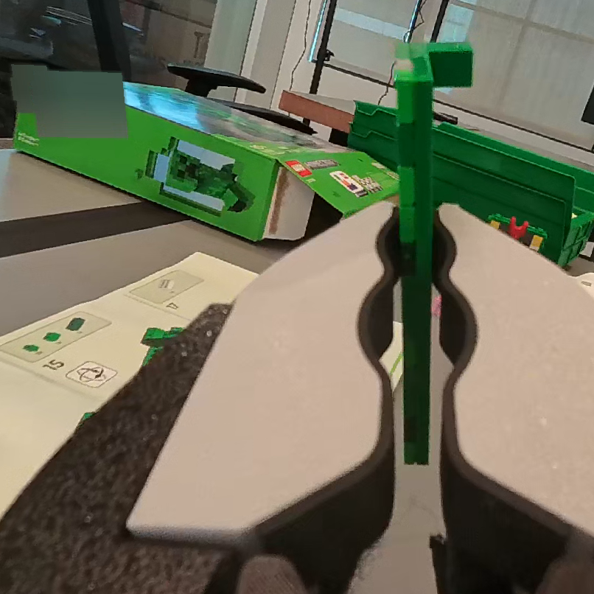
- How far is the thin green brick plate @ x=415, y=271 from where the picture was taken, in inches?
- It's 4.7 in away.
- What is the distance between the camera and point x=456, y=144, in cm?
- Looks like 62.5 cm.
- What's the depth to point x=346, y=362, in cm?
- Around 8.6 cm.
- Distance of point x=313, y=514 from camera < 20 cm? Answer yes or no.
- Yes.
